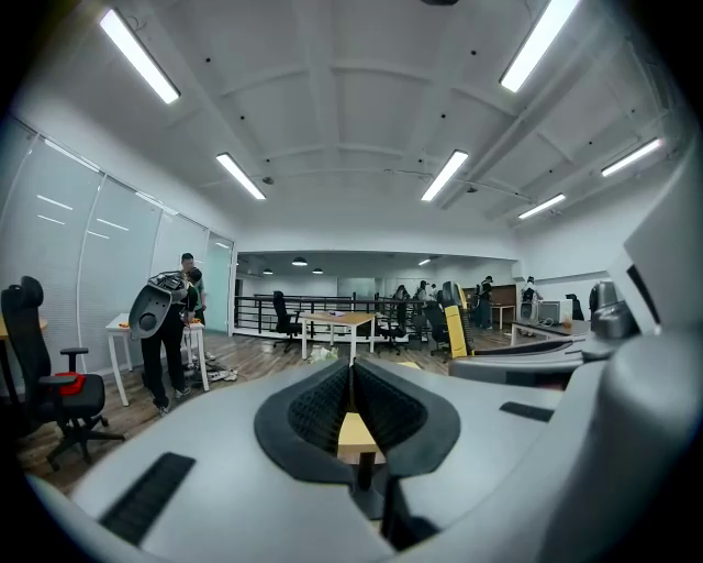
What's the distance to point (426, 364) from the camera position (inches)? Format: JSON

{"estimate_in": 90.5}

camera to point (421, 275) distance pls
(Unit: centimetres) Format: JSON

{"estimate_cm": 521.3}

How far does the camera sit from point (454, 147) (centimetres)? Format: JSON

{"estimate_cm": 218.2}

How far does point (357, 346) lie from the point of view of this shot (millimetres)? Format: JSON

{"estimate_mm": 3279}

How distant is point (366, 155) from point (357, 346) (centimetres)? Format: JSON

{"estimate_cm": 374.7}

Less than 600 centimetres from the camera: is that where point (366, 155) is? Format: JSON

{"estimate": true}

